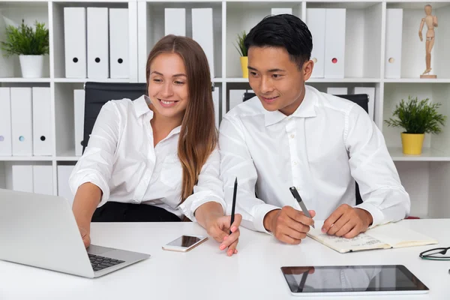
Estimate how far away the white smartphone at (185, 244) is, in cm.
115.5
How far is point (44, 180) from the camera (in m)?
2.627
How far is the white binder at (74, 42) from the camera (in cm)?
255.5
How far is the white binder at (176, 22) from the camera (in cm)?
254.1
